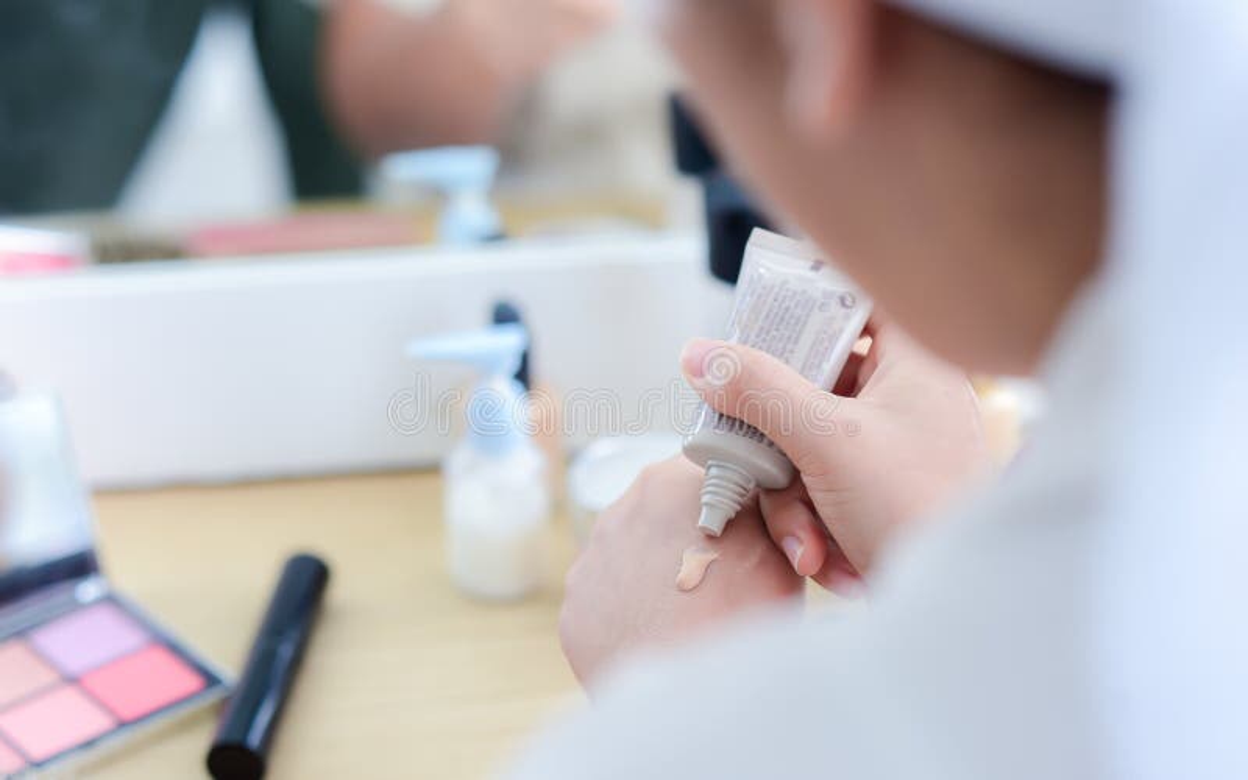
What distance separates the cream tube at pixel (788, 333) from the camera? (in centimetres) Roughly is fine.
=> Around 56 cm.
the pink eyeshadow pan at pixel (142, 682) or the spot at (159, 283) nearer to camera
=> The pink eyeshadow pan at pixel (142, 682).
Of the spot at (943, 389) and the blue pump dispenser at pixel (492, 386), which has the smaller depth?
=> The spot at (943, 389).
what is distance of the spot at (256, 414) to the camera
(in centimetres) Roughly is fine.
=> Around 80 cm.
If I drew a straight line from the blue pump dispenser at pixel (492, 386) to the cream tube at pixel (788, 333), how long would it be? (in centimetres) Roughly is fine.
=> Around 17 cm.
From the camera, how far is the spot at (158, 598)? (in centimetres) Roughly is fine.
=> Around 71 cm.
